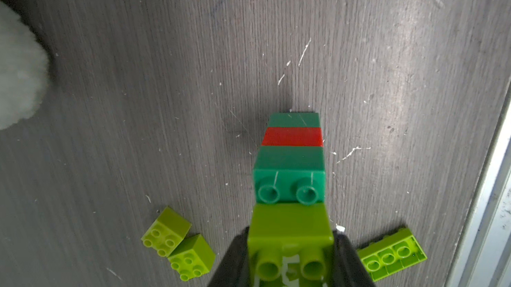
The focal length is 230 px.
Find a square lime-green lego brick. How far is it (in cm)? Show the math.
Position in the image: (167, 232)
Endpoints: (153, 223), (179, 243)
Size in the image = √((179 − 153)² + (243 − 223)²) = 33 px
True size ≈ 3.1 cm
Depth = focal length × true size ÷ size in the image = 230 × 3.1 ÷ 33 = 21.6 cm
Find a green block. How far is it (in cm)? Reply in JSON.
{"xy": [192, 257], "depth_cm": 22.5}
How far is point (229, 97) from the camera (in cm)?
19.3
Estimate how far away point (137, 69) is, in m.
0.191
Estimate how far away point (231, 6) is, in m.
0.171
